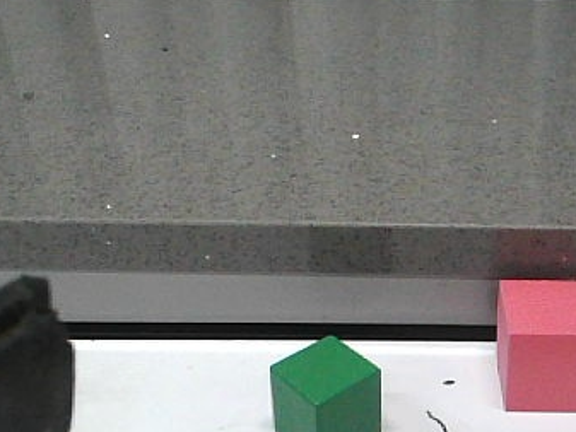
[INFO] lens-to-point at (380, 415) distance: 513 mm.
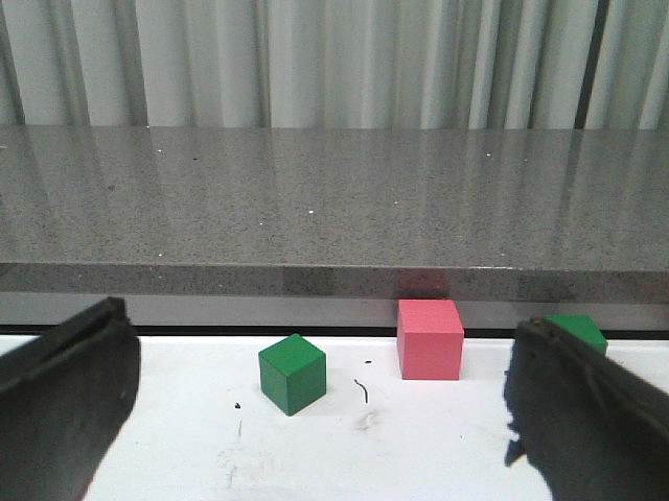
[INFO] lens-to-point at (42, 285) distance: 588 mm.
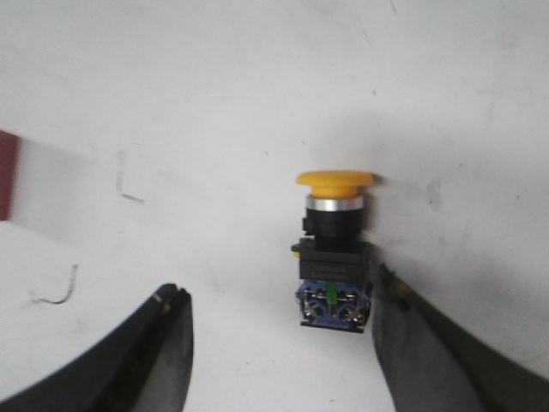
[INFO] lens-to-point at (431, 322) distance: 88 mm.
